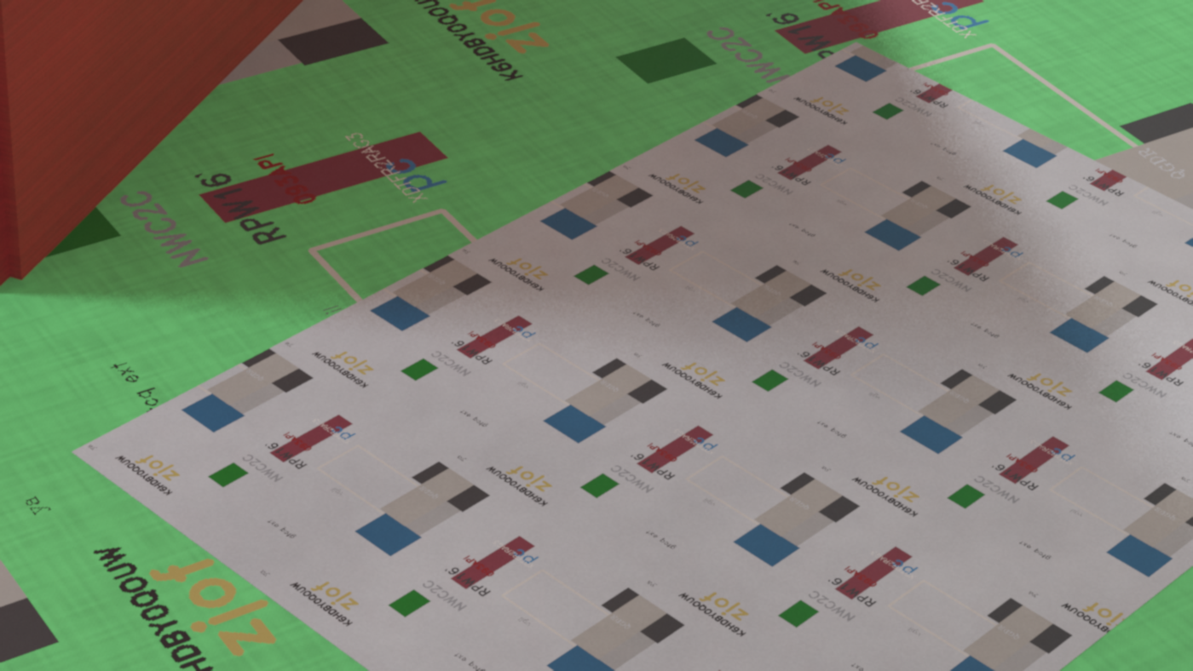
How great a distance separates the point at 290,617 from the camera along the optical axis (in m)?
0.65

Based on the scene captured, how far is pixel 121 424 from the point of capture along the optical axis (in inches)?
27.49

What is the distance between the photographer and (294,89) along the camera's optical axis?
0.83 meters

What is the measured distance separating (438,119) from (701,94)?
0.08m

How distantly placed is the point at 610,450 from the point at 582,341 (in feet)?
0.15

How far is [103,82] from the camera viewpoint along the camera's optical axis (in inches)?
29.88

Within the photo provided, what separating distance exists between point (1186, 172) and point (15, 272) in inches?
12.97

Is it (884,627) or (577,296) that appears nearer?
(884,627)

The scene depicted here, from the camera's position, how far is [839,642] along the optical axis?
649mm

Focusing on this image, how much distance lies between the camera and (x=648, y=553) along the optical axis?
67.0cm

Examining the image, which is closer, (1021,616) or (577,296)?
(1021,616)

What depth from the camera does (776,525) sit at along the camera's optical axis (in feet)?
2.23

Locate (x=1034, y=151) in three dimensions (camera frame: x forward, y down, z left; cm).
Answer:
(82.4, -5.3, -12.6)

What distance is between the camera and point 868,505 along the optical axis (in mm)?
689

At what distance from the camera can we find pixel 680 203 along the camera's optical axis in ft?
2.60

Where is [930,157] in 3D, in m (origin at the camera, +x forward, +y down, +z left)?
(0.818, -0.051, -0.095)

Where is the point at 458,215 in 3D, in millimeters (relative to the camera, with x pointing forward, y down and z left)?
(781, -33, 37)

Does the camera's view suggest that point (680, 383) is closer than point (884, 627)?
No

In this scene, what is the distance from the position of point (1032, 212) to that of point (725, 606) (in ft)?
0.64

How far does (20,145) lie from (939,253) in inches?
9.68

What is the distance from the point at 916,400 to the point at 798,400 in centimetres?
3.0
